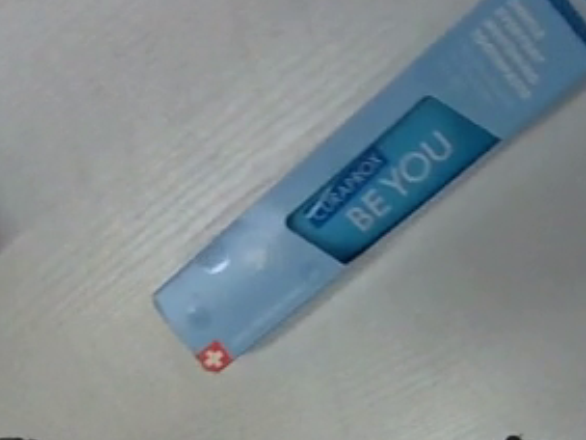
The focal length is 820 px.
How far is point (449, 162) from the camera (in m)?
0.263
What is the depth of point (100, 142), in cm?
31.3
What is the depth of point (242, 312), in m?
0.279
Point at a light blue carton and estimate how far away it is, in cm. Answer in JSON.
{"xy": [543, 32], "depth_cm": 23.5}
